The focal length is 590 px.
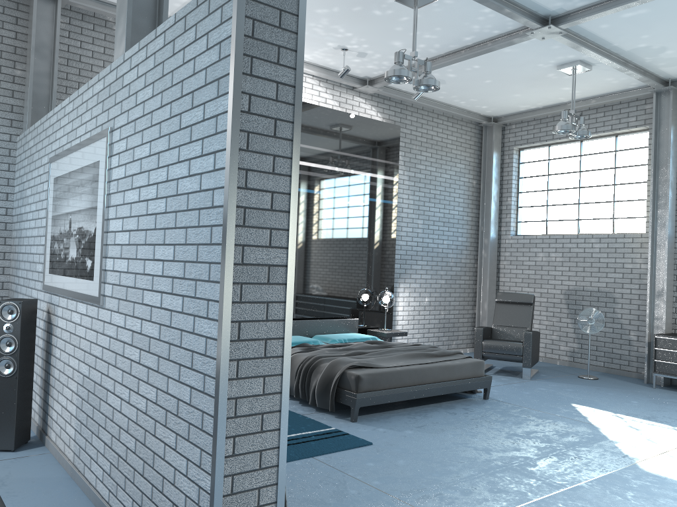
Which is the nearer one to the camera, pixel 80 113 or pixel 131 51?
pixel 131 51

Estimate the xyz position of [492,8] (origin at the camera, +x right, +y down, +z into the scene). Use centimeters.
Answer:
(146, -232, 556)

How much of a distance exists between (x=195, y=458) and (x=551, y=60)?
21.7 feet

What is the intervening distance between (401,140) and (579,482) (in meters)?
6.03

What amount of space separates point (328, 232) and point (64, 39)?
3802mm

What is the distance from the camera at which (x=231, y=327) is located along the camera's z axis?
2.18 meters

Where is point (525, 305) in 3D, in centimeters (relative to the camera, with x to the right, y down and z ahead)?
(267, 74, 838)

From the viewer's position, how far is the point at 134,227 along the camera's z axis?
2.96 metres

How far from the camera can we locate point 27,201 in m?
5.18

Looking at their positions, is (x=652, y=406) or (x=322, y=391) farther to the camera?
(x=652, y=406)

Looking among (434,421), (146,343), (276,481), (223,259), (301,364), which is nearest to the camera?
(223,259)

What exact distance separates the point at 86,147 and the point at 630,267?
24.1 feet

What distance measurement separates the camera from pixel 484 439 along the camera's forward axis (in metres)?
4.82

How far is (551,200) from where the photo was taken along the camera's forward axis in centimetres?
947

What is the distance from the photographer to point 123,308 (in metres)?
3.03

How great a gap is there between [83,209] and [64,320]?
0.83 metres

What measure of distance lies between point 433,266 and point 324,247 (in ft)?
7.57

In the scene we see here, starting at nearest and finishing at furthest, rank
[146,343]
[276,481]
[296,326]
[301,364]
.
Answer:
[276,481] → [146,343] → [301,364] → [296,326]

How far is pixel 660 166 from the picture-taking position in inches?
306

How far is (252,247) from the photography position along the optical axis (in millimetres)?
2238

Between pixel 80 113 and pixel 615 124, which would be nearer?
pixel 80 113

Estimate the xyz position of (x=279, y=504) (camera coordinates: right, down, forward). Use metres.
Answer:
(-0.23, 0.99, 2.32)

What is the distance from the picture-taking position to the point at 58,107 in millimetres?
4405
